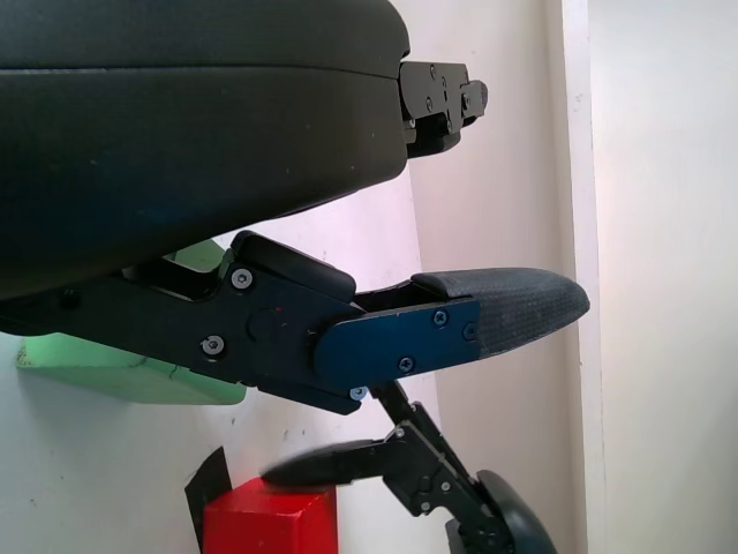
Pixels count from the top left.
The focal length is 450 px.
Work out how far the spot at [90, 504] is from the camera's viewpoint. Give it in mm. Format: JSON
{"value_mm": 149}

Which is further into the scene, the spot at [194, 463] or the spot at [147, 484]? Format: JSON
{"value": "spot at [194, 463]"}

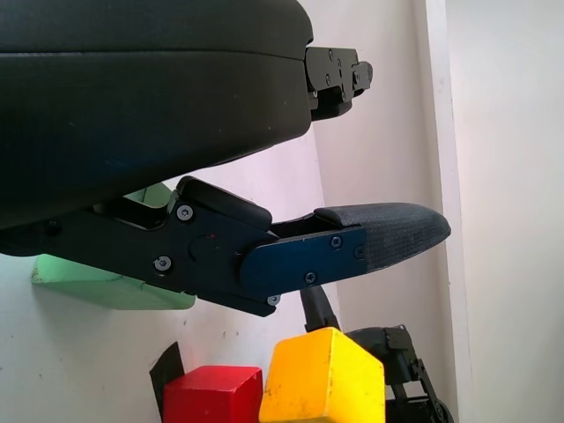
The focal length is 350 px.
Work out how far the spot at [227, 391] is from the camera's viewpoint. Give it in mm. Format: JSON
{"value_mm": 195}

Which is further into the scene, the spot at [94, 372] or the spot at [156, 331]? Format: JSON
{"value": "spot at [156, 331]"}

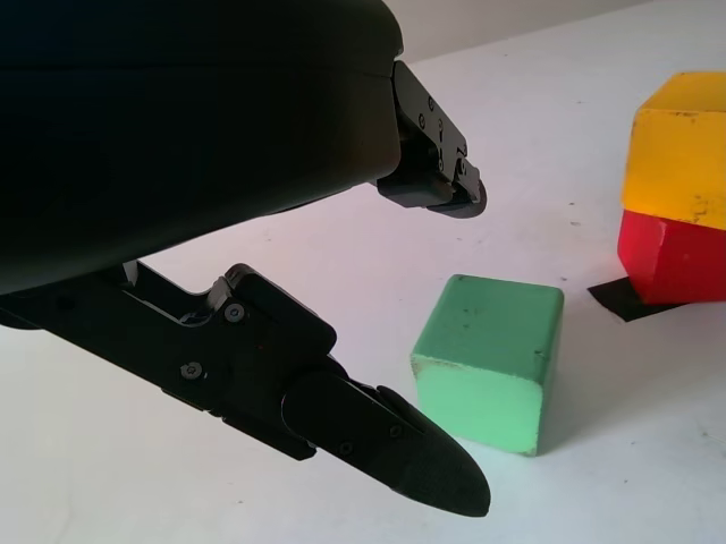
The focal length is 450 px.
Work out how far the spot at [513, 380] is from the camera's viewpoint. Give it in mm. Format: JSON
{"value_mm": 148}

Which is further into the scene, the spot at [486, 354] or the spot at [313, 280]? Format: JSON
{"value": "spot at [313, 280]"}

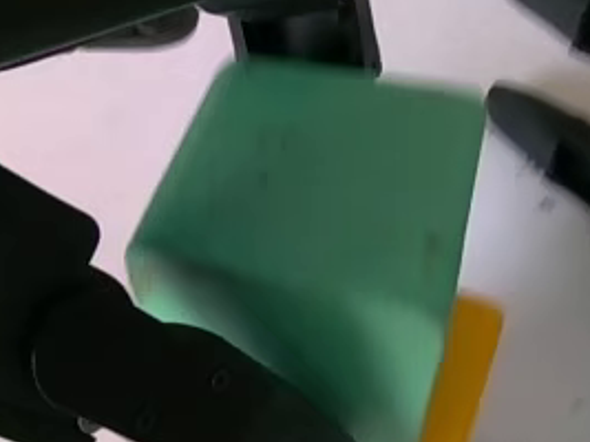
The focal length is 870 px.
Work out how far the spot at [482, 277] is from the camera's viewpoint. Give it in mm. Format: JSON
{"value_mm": 306}

